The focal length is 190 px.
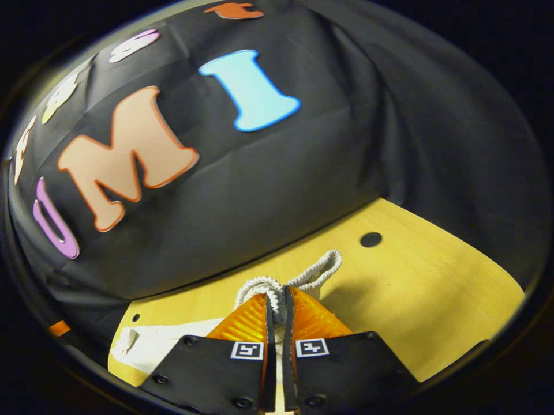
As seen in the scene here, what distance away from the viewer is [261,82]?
341mm

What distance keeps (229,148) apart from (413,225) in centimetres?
52.2

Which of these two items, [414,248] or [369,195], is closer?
[414,248]

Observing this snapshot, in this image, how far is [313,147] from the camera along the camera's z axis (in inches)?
17.03

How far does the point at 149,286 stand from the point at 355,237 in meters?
0.71

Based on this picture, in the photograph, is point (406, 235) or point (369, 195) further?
point (369, 195)

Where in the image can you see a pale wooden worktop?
(425,294)

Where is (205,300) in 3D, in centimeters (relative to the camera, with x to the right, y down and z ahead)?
(-21.5, 31.3, 46.0)

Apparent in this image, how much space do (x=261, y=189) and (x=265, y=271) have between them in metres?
0.26

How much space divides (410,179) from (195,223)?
0.65 m

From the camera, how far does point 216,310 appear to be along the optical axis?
405 millimetres

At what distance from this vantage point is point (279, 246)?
557 mm

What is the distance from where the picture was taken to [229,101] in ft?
1.13

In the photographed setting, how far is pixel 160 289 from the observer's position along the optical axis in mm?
503

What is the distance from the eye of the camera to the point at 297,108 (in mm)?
386

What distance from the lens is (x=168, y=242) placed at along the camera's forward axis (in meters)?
0.45

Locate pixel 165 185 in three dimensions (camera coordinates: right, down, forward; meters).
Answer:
(-0.267, -0.062, 0.386)
